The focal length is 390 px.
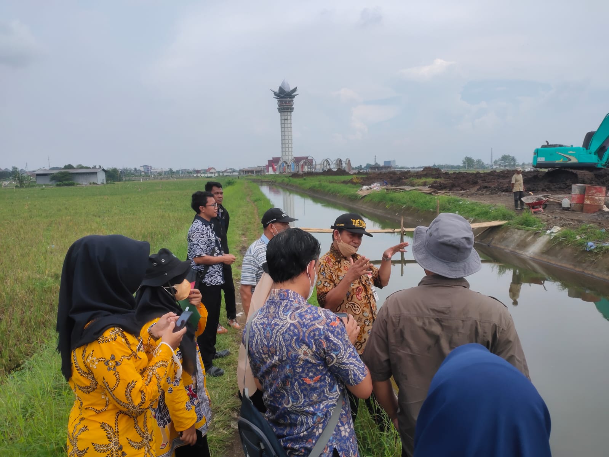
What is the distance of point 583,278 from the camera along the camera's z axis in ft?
26.7

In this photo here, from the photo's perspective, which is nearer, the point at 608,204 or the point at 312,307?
the point at 312,307

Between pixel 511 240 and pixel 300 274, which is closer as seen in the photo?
pixel 300 274

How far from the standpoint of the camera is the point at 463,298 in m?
1.56

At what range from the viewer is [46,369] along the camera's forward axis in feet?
11.6

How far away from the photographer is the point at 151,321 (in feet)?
6.55

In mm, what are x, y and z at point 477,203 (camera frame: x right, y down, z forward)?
(6356, -905, 14344)

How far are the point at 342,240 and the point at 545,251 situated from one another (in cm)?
875

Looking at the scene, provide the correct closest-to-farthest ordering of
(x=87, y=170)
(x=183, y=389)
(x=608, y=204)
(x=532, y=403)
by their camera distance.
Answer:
(x=532, y=403) → (x=183, y=389) → (x=608, y=204) → (x=87, y=170)

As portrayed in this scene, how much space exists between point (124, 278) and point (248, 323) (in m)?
0.54

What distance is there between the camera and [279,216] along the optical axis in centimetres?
332

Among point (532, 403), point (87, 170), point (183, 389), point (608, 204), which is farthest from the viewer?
point (87, 170)

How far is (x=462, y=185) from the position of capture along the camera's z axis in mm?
21234

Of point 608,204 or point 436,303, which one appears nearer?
point 436,303

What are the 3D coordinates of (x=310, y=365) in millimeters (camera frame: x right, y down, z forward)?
(24, 511, 1450)

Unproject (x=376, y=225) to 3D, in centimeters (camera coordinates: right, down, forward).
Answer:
(299, -12, 1608)

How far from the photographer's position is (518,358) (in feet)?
4.84

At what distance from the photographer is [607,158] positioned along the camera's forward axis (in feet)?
50.1

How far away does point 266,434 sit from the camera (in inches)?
61.0

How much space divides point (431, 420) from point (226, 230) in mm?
4434

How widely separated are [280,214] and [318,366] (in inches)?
78.9

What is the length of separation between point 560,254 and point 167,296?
31.7 ft

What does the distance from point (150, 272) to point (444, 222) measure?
1549mm
